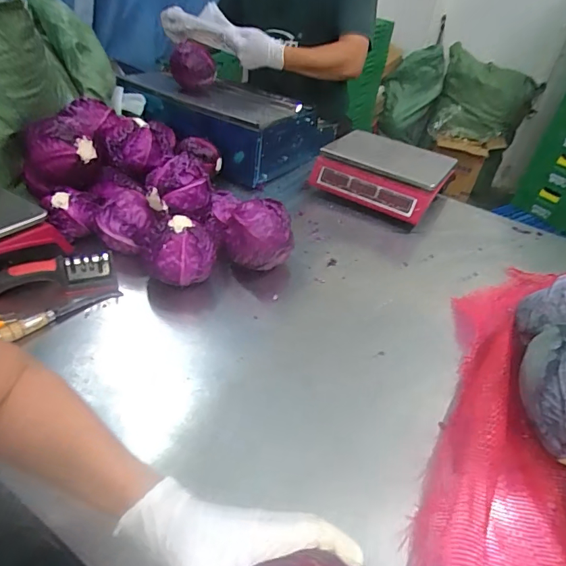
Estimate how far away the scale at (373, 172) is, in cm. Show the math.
Edges: (321, 148), (437, 194)
Actual size ≈ 32.3 cm
Apparent size = √((437 - 321)² + (194 - 148)²) = 125 px
Focal length ≈ 430 px
Distance from the camera = focal length · actual size / apparent size = 430 · 32.3 / 125 = 111.1 cm
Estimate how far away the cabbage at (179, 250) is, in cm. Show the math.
Edges: (142, 253), (216, 253)
Actual size ≈ 12.5 cm
Apparent size = 216 - 142 = 74 px
Distance from the camera = focal length · actual size / apparent size = 430 · 12.5 / 74 = 72.6 cm
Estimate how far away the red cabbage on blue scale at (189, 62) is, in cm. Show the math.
Edges: (192, 40), (192, 90)
Actual size ≈ 12.9 cm
Apparent size = 90 - 40 = 50 px
Distance from the camera = focal length · actual size / apparent size = 430 · 12.9 / 50 = 110.9 cm
